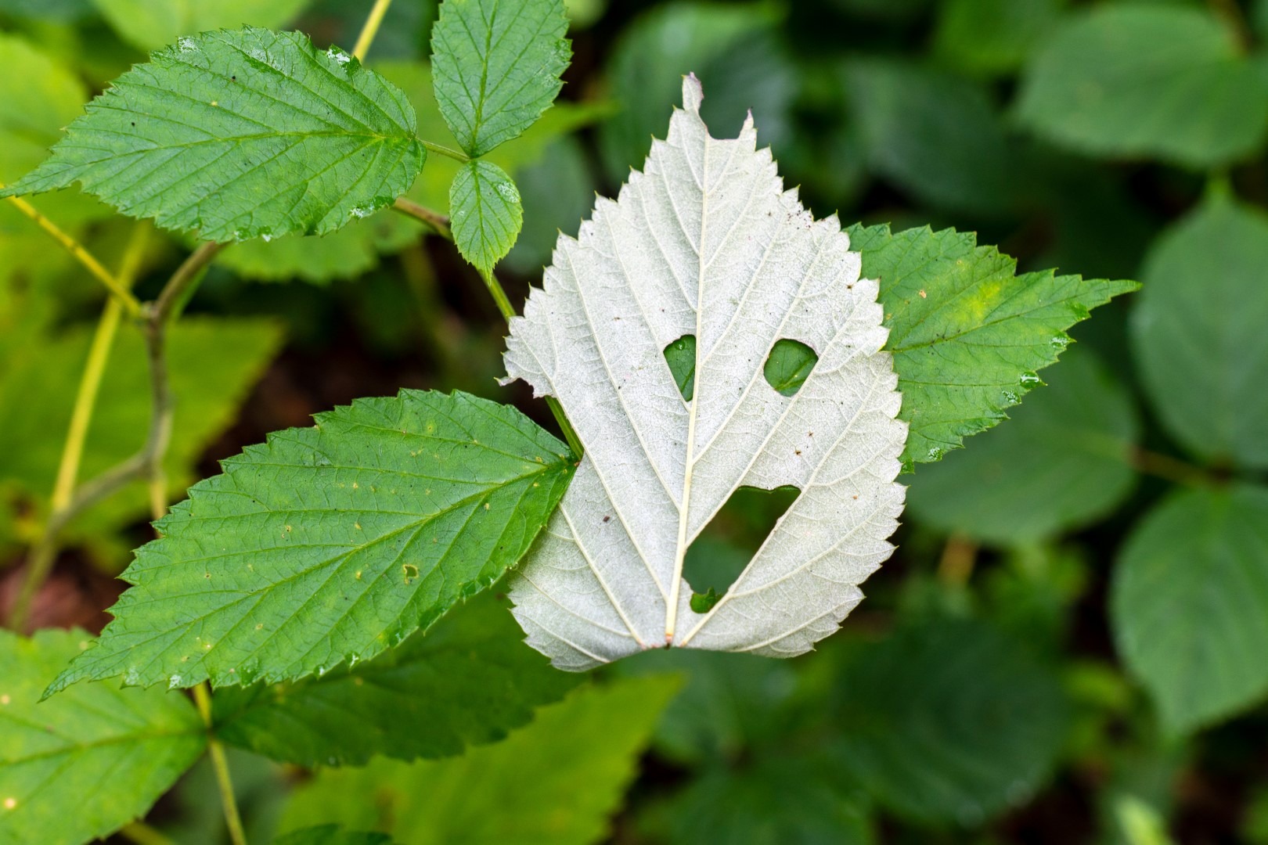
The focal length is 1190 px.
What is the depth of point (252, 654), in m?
0.19
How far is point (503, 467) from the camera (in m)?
0.20
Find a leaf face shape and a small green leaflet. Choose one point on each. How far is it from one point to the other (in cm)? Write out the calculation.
Leaf face shape: at (729, 426), depth ≈ 19.7 cm
Small green leaflet: at (331, 542), depth ≈ 19.1 cm
Gap in the image plane ≈ 6.7 cm
Depth gap = 19.7 − 19.1 = 0.6 cm
Straight-line distance = √(gap in the image plane² + depth gap²) = √(6.7² + 0.6²) = 6.7 cm
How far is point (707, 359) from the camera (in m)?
0.20
